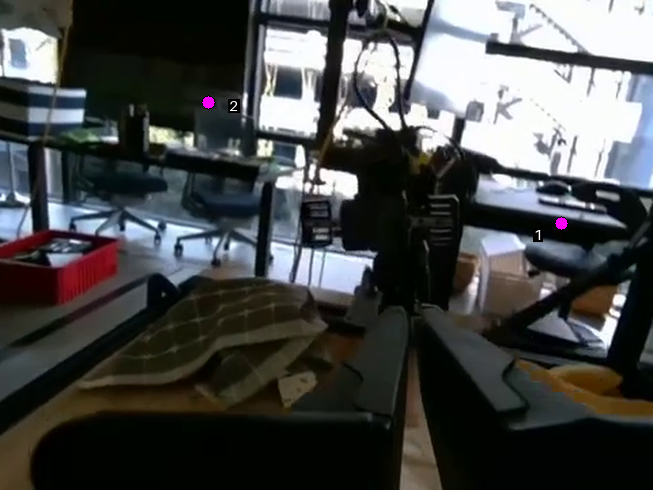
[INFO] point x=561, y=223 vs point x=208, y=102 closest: Point x=561, y=223
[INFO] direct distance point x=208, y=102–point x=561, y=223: 8.1ft
